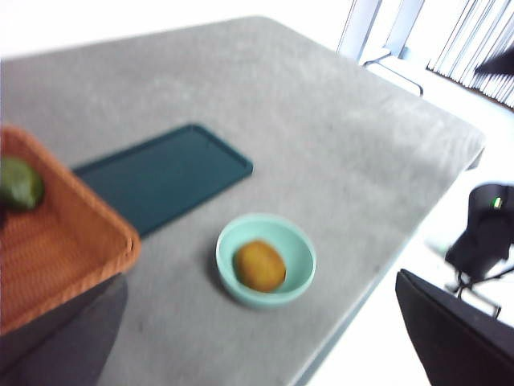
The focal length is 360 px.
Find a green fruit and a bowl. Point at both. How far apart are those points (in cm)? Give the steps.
Green fruit: at (22, 189), depth ≈ 42.5 cm
Bowl: at (279, 232), depth ≈ 48.1 cm
Difference across the image ≈ 30.6 cm
Depth difference = 48.1 − 42.5 = 5.6 cm
Straight-line distance = √(difference across the image² + depth difference²) = √(30.6² + 5.6²) = 31.1 cm
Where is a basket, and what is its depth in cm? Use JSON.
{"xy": [63, 247], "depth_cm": 43.4}
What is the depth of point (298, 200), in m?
0.593
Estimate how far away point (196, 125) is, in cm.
66.5
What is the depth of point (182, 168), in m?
0.584
